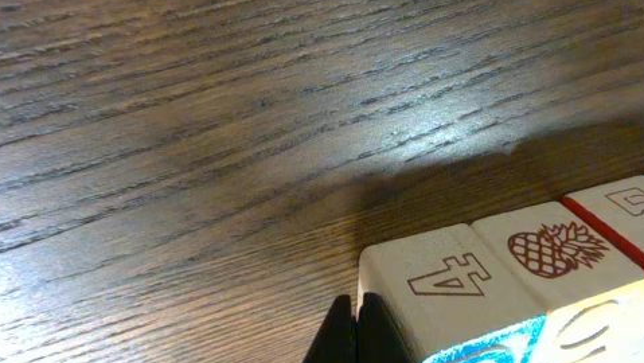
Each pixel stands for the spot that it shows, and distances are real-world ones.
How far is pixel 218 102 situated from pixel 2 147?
32 millimetres

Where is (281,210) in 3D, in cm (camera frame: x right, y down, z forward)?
(-0.8, 0.6, 9.0)

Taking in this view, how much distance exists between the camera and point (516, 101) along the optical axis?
3.65 inches

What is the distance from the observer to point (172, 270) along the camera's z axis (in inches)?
3.54

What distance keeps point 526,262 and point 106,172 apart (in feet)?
0.288

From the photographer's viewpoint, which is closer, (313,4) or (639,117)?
(313,4)

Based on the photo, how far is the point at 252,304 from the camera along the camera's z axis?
0.102 meters

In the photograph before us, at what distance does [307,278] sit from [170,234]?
3.3 centimetres

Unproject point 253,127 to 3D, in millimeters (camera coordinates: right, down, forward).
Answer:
(-12, -10, 78)

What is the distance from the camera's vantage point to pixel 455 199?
103 millimetres

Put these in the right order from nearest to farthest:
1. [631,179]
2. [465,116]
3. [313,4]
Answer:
[313,4] < [465,116] < [631,179]

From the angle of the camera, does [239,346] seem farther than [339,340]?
Yes

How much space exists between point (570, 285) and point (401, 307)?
1.51 inches

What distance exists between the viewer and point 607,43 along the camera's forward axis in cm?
9.1

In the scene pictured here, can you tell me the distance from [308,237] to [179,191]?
0.029 meters

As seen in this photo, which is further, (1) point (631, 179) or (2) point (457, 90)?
(1) point (631, 179)

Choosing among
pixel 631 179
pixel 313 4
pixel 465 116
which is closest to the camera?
pixel 313 4

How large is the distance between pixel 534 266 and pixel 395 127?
0.046m

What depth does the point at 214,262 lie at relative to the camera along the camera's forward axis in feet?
0.302

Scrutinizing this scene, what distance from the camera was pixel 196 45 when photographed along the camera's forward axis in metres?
0.068

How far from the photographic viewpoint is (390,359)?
6.6 cm

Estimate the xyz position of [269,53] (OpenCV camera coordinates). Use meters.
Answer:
(-0.008, -0.021, 0.072)

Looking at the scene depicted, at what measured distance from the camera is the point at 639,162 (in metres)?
0.118
